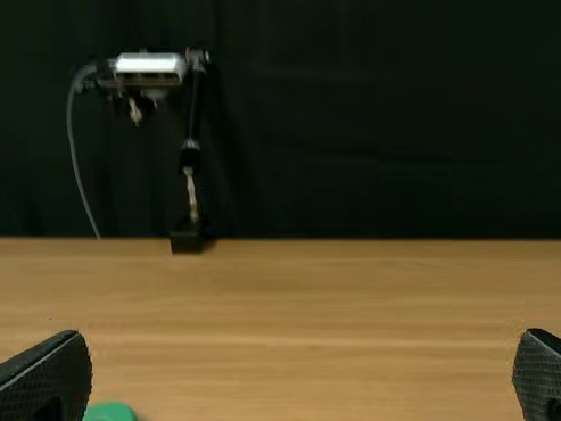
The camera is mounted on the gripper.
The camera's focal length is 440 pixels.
1. How far from the camera would you say the spot at pixel column 133, row 26 is (cm)?
around 68.7 cm
2. Depth reading at the spot at pixel column 73, row 180 (cm)?
around 79.9 cm
3. Is it more than 27 cm from the camera to the spot at pixel column 355, row 14? True or false?
true
4. Who's closer to the camera, the spot at pixel column 484, row 263 or the spot at pixel column 377, row 167?
the spot at pixel column 484, row 263
5. Could you work out the distance between the spot at pixel column 133, row 26 and the spot at pixel column 16, row 274 (cm)?
around 40.5 cm
6. Can you tell how far the spot at pixel column 16, row 274 is from the camera (cm)?
around 62.2 cm
7. What is the depth value of the spot at pixel column 261, row 341 (cm)?
around 46.0 cm
